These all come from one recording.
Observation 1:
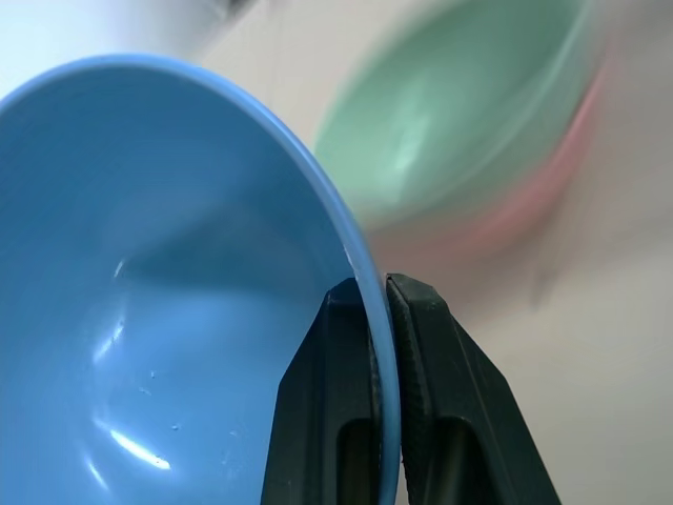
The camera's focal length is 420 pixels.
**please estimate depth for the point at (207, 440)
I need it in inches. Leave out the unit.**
5.1

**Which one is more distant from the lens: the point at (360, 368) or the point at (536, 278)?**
point at (536, 278)

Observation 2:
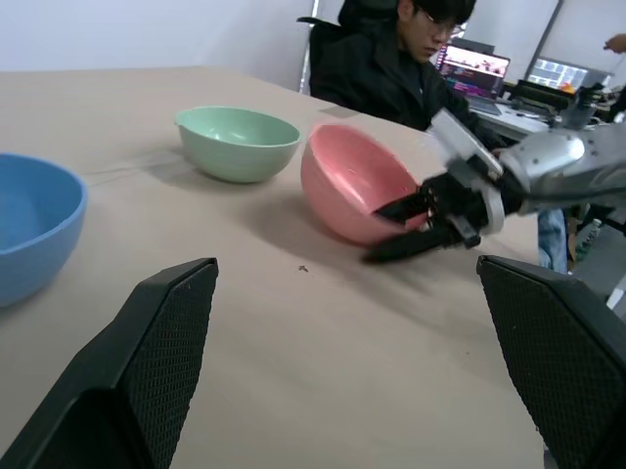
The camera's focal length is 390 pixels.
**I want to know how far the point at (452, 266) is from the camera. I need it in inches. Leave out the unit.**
14.1

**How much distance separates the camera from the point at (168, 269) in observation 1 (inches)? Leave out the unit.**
5.3

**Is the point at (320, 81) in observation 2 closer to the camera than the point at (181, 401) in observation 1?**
no

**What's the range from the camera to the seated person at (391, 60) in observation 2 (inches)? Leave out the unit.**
38.3

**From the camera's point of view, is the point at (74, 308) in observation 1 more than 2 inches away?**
yes

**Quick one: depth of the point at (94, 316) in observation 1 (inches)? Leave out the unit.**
5.6

